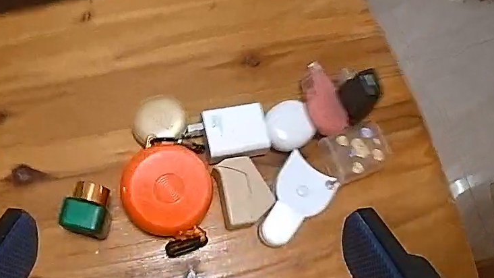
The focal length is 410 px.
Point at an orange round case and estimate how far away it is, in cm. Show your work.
Pixel: (168, 189)
Edge pixels: (120, 190), (212, 190)
Span in the image = 212 - 120 = 92 px
True span ≈ 7.4 cm
Distance = focal length * true span / span in the image = 410 * 7.4 / 92 = 33.0 cm
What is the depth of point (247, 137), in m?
0.360
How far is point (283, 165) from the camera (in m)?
0.377
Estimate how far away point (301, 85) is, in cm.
41.7
